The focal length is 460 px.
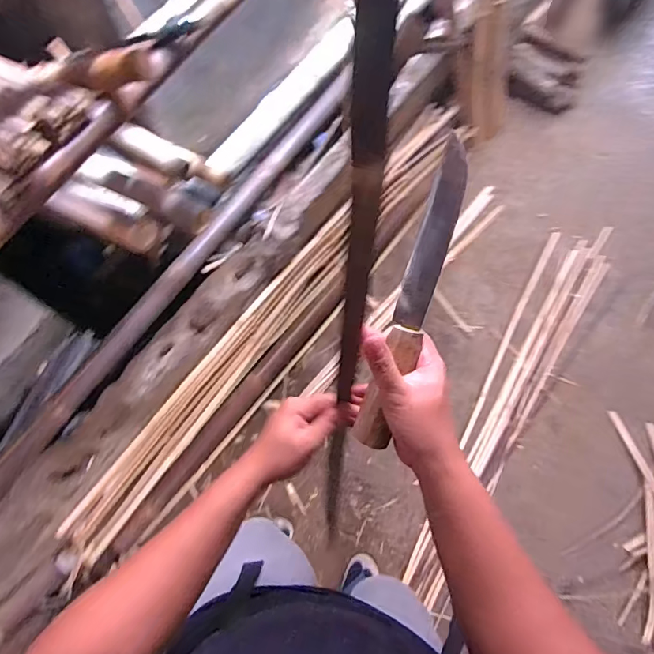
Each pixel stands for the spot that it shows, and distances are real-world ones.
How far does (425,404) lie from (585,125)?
2.20 metres

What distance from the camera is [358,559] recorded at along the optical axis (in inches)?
55.18

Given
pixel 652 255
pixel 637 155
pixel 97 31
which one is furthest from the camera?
pixel 637 155

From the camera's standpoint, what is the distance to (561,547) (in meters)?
1.40

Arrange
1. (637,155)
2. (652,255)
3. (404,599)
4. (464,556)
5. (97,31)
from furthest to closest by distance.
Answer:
(637,155)
(652,255)
(97,31)
(404,599)
(464,556)

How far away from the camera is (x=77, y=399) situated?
123.5 cm

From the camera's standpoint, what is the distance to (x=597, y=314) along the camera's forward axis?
169.6cm

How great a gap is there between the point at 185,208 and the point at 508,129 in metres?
1.54

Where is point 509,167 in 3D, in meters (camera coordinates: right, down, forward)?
(0.771, -0.674, 1.944)

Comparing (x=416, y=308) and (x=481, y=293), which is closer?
(x=416, y=308)

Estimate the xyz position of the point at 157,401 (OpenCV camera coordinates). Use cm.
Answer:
(-51.3, 22.6, 139.1)

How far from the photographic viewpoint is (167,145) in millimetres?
1464

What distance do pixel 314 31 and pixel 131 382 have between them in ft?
5.03

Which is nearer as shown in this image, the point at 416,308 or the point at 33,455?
the point at 416,308

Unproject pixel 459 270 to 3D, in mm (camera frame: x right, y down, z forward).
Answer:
(528, -226, 1833)

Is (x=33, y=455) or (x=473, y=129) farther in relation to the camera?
(x=473, y=129)

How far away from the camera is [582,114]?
208.3cm

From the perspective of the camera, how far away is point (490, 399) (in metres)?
1.59

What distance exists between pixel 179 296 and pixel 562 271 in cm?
142.3

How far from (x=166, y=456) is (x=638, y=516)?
4.830ft

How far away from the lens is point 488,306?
1.78 metres

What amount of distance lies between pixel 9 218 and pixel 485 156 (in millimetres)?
1774

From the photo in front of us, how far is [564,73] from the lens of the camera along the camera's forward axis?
1956mm
